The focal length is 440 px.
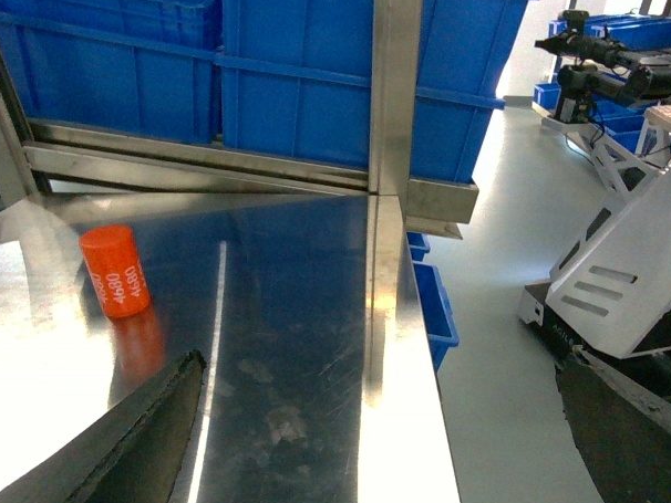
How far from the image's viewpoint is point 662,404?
0.243 ft

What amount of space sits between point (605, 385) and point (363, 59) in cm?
70.7

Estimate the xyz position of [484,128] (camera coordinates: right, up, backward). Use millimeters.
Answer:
(250, 207, -750)

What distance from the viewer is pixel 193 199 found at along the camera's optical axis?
722mm

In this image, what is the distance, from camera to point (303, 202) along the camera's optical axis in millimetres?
713

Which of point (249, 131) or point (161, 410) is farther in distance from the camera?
point (249, 131)

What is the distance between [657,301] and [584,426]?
4.387 feet

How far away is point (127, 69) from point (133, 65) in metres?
0.012

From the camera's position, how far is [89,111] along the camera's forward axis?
826mm

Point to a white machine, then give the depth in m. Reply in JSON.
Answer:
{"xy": [630, 276], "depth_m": 1.227}

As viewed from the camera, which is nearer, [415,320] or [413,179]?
[415,320]

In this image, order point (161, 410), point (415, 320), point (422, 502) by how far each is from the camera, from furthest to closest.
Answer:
point (415, 320)
point (422, 502)
point (161, 410)

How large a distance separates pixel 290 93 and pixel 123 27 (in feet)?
1.004

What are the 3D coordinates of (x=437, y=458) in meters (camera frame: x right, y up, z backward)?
(0.072, -0.145, -0.306)

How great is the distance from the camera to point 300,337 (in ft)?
1.388

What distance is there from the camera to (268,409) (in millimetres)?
346

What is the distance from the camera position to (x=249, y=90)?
0.743 meters

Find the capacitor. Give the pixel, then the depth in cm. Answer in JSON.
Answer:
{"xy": [116, 271], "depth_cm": 42.3}

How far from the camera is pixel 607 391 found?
0.084 meters
